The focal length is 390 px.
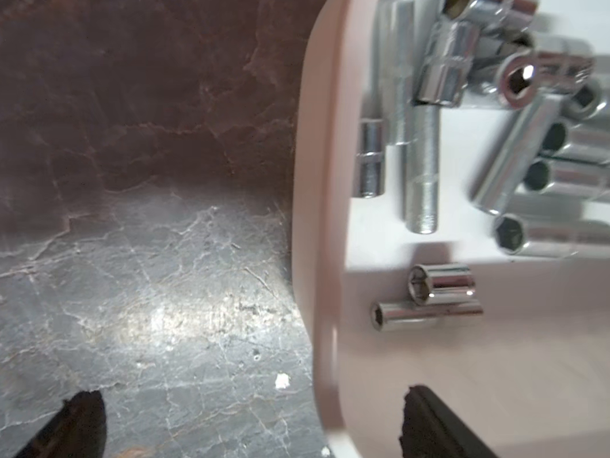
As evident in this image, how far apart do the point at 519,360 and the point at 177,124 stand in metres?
0.17

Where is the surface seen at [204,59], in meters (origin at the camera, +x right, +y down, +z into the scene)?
(-0.035, -0.055, 0.127)

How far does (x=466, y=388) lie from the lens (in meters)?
0.17

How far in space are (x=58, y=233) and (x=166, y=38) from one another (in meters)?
0.07

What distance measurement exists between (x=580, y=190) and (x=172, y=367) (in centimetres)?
18.5

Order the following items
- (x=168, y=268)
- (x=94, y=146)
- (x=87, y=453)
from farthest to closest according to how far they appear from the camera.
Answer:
(x=168, y=268), (x=94, y=146), (x=87, y=453)

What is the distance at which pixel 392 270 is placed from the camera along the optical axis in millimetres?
173

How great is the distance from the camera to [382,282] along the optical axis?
0.567 feet

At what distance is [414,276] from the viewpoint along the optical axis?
17.5cm

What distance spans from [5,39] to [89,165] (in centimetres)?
4.5

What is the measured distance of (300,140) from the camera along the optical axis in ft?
0.43

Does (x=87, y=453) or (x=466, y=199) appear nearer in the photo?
(x=87, y=453)

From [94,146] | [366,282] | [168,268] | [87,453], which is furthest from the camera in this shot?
[366,282]

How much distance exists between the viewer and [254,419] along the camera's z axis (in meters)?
0.18

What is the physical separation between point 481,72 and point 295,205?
8.1 cm

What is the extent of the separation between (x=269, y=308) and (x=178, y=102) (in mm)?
85

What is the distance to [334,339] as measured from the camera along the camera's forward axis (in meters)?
0.10

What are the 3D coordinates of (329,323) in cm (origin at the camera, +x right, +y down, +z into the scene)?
(0.5, 2.0, 9.5)

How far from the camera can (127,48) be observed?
0.12 m

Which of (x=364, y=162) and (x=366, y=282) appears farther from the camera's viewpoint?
(x=366, y=282)

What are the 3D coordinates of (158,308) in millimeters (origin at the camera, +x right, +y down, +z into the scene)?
(-58, 29, 148)

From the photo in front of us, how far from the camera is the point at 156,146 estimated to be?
0.13 metres

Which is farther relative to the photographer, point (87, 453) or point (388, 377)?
point (388, 377)
